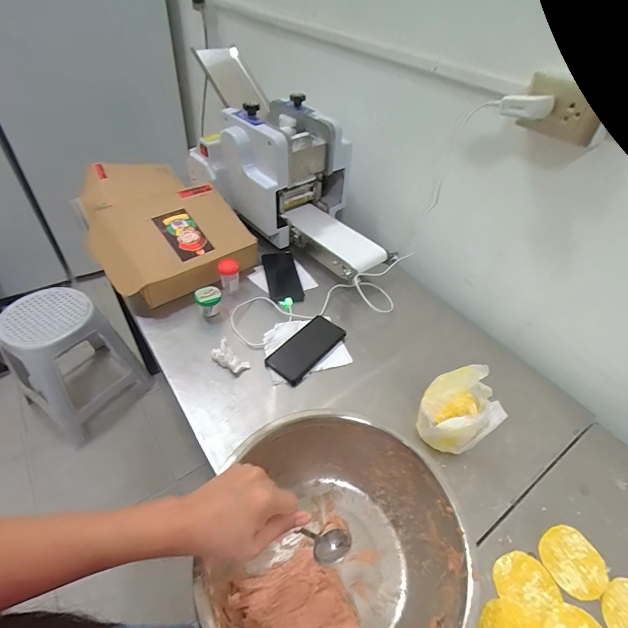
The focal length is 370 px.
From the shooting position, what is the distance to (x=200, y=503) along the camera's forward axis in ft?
1.08

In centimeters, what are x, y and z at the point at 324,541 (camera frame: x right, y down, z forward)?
(1.1, 24.4, 39.6)

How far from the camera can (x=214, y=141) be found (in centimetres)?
84.2

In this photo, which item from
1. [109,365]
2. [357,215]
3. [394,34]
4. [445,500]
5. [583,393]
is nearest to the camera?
[445,500]

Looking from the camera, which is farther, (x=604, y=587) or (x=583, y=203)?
(x=583, y=203)

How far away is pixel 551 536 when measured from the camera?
516 millimetres

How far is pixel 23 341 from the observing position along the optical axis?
1.15 meters

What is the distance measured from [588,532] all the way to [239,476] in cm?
51.3

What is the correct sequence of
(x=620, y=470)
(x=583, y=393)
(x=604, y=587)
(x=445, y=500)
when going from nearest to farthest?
(x=445, y=500) → (x=604, y=587) → (x=620, y=470) → (x=583, y=393)

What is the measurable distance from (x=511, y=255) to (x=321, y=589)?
64.4 centimetres

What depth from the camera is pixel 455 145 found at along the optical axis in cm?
64.5

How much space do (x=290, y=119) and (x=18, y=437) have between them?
4.621 ft

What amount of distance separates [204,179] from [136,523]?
801mm

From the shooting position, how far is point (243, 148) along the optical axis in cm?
83.4

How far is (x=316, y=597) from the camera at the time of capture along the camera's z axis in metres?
0.42

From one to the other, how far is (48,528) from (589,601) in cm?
61.5

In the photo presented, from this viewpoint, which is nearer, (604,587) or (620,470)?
(604,587)

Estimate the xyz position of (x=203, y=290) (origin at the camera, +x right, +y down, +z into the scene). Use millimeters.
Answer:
(-224, -48, 750)

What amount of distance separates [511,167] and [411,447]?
51.2cm

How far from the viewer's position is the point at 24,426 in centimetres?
133.6

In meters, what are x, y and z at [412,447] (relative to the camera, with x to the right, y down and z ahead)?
(0.125, 0.170, 0.471)

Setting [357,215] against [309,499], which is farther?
[357,215]

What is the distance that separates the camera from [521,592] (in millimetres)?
465
